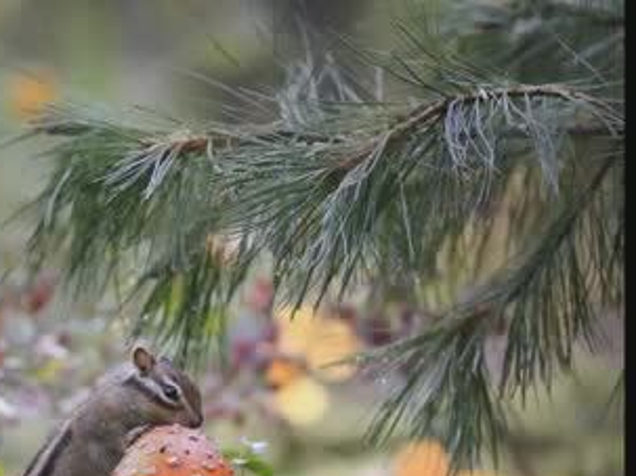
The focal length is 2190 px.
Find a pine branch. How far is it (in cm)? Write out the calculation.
Position in the image: (372, 212)
Endpoints: (36, 221), (620, 204)
Size in the image = √((620 - 36)² + (221 - 204)²) = 584 px
Physical size ≈ 29.3 cm
Depth = focal length · physical size / size in the image = 2190 · 29.3 / 584 = 109.9 cm
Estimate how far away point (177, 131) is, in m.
1.086
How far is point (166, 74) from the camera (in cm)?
115.7
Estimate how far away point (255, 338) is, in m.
1.496
